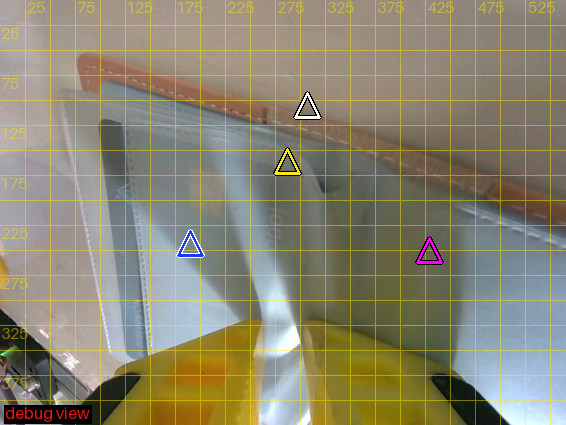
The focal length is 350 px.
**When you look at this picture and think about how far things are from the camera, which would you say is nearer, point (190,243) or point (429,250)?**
Point (429,250)

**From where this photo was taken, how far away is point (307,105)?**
6.8 cm

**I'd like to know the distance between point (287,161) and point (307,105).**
1.2 cm

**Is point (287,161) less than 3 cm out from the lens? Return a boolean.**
False

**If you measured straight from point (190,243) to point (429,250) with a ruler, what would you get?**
5.7 cm

